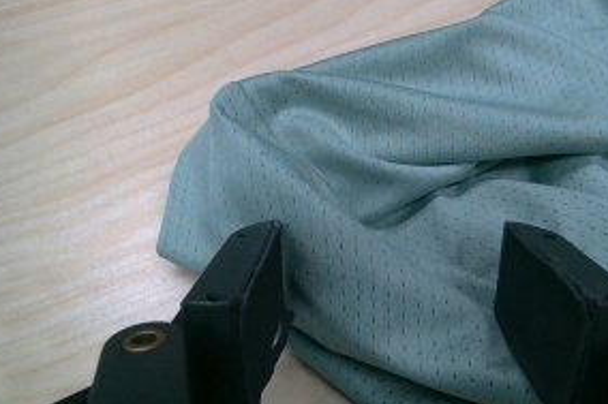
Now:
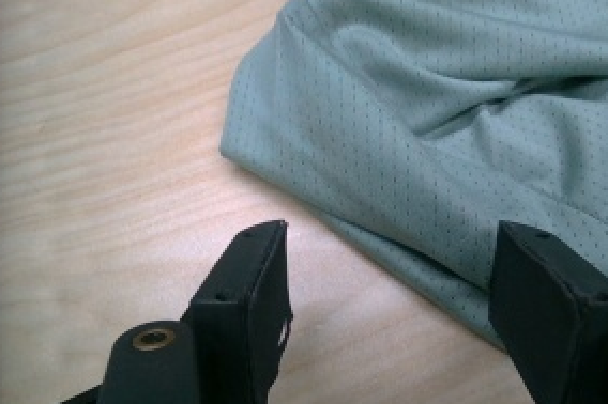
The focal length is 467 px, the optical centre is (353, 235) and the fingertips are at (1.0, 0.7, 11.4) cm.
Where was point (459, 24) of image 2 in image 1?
[408, 106]
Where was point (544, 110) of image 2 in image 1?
[507, 197]
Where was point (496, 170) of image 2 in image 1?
[455, 263]
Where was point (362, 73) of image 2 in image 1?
[305, 161]
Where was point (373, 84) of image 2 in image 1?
[317, 172]
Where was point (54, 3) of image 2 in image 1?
out of view
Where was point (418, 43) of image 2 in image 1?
[366, 127]
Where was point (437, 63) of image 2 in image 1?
[388, 147]
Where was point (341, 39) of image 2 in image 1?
[281, 125]
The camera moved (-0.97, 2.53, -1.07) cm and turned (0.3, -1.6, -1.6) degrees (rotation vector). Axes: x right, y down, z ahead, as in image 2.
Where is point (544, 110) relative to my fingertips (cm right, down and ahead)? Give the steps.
Match in image 1: (507, 197)
Lens distortion: small
Corrected for the turn = (507, 197) rotated by (-0.3, 1.6, 1.6) degrees = (523, 204)
Parallax in y = 204 - 110 = 94 px
Pixels from centre = 204 - 235 = -31 px
Depth = (focal length · move down - pixels from centre · move ahead) / parallax = (467 · 2.53 - (-31) · (-1.07)) / 94 = (1181.51 - 33.17) / 94 = 1148.34 / 94 = 12.2 cm
Right of the camera = (x - centre x) · depth / focal length = (544 - 353) · 12.2 / 467 = 5.0 cm
Down from the camera = (y - centre y) · depth / focal length = (110 - 235) · 12.2 / 467 = -3.3 cm
From the fingertips = (right, down, depth) - fingertips = (5.0, -3.3, 12.2) - (1.0, 0.7, 11.4) = (4.0, -4.0, 0.8) cm
Would closing now pinch that exact spot? no
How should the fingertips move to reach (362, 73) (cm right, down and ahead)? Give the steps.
Match in image 1: (305, 161)
Lens distortion: small
Corrected for the turn = (305, 161) rotated by (-0.3, 1.6, 1.6) degrees = (320, 163)
Parallax in y = 163 - 73 = 90 px
Pixels from centre = 163 - 235 = -72 px
Depth = (focal length · move down - pixels from centre · move ahead) / parallax = (467 · 2.53 - (-72) · (-1.07)) / 90 = (1181.51 - 77.04) / 90 = 1104.47 / 90 = 12.3 cm
Right of the camera = (x - centre x) · depth / focal length = (362 - 353) · 12.3 / 467 = 0.2 cm
Down from the camera = (y - centre y) · depth / focal length = (73 - 235) · 12.3 / 467 = -4.3 cm
From the fingertips = (right, down, depth) - fingertips = (0.2, -4.3, 12.3) - (1.0, 0.7, 11.4) = (-0.8, -5.0, 0.9) cm
Would closing now pinch that exact spot? no
